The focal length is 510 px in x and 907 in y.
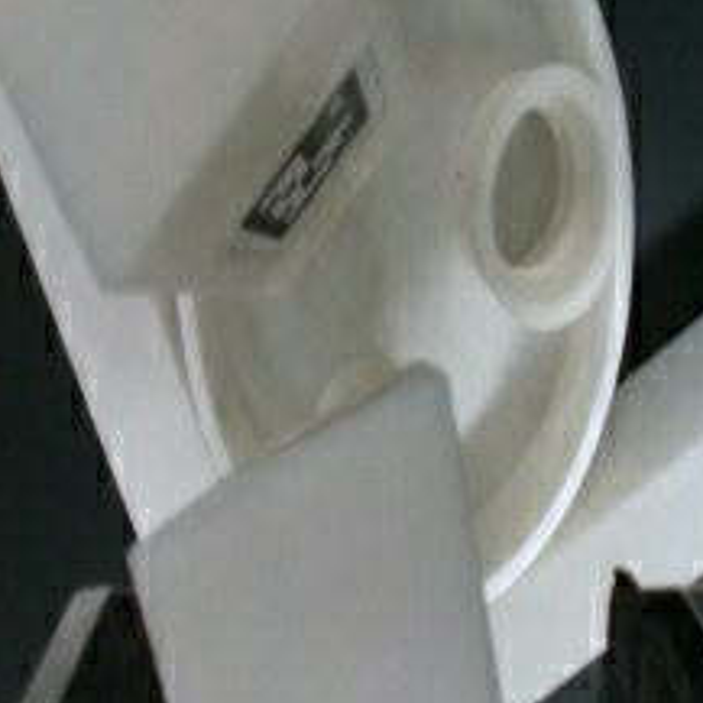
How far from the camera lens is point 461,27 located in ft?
0.420

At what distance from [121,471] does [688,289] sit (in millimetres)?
155

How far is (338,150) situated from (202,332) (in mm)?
46

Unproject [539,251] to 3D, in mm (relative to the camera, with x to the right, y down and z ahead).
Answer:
(50, -15, 134)

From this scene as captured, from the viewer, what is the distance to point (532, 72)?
0.112 metres

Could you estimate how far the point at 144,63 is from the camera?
4.8 centimetres

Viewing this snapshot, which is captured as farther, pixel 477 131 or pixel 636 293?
pixel 636 293

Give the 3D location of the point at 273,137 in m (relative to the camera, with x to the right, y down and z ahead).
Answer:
(-0.009, -0.014, 0.062)

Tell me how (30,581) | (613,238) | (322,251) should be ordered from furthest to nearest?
(30,581)
(322,251)
(613,238)

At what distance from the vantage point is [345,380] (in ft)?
0.453

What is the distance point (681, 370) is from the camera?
0.453 feet

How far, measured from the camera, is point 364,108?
0.088 meters

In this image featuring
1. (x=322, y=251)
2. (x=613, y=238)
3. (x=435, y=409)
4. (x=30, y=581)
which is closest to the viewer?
(x=435, y=409)

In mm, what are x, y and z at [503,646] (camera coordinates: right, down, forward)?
(38, 42, 129)

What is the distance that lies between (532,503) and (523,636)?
0.76 inches

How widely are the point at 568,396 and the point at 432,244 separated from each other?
0.040 metres

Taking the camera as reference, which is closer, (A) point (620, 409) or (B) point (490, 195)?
(B) point (490, 195)

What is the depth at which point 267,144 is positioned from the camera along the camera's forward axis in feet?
0.201

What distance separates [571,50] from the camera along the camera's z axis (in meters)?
0.117

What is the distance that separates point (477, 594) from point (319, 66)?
0.129ft

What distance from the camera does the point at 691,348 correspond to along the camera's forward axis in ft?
0.465

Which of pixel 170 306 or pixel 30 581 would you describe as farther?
pixel 30 581

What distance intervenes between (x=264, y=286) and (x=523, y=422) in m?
0.076
